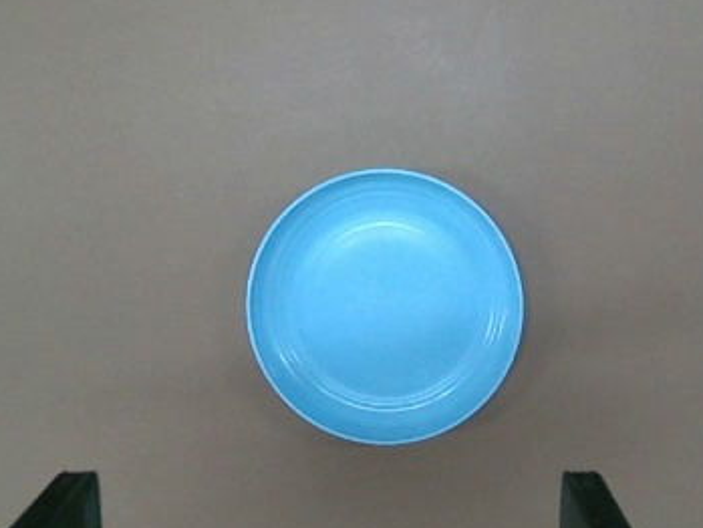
<question>Should the hand be moved left or right to match up with the blue plate at pixel (383, 289)?
A. right
B. left</question>
<answer>A</answer>
<question>depth of the blue plate at pixel (383, 289)
A. 174 millimetres
B. 316 millimetres
C. 572 millimetres</question>
<answer>C</answer>
